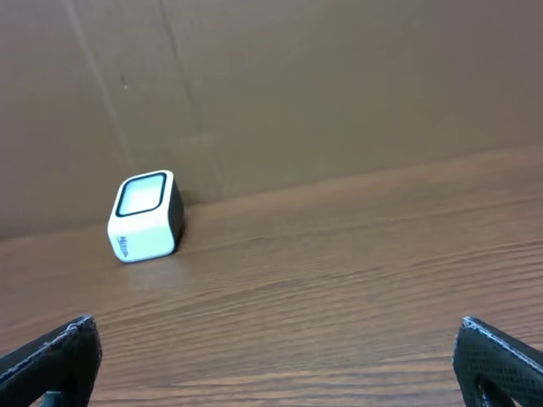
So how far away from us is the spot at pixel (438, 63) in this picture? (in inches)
21.1 in
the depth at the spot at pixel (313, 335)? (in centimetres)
33.1 cm
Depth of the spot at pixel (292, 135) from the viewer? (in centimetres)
60.1 cm
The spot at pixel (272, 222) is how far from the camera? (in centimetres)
54.1 cm
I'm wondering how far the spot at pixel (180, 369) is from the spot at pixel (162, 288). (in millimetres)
139 mm
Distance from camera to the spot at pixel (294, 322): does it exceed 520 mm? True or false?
false
